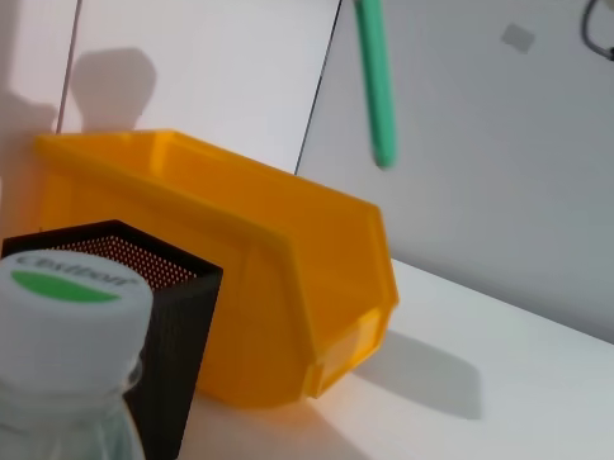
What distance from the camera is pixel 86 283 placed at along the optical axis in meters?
0.155

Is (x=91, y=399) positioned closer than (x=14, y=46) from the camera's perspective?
Yes

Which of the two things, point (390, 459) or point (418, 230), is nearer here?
point (390, 459)

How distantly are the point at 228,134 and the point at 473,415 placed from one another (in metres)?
0.353

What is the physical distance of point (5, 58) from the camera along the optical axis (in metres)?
0.475

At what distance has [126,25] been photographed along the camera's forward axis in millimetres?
556

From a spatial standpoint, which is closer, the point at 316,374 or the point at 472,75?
the point at 316,374

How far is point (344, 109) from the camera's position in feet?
2.850

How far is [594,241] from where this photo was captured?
2.568 ft

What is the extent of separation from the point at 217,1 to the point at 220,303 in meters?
0.303

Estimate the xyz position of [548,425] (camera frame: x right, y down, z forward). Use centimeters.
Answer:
(17.4, 14.1, 55.2)

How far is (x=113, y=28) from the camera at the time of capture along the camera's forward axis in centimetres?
54.7

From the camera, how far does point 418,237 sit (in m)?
0.858

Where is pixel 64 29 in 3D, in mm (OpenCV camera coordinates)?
(-155, -129, 508)

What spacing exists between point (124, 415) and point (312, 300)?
0.377 meters

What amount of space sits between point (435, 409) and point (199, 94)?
0.331 metres

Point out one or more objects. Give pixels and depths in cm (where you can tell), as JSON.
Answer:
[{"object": "black mesh pen holder", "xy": [161, 313]}, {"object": "green stick", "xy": [373, 48]}, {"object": "yellow plastic bin", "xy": [226, 256], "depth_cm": 43.5}]

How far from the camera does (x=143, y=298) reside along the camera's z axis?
0.514ft
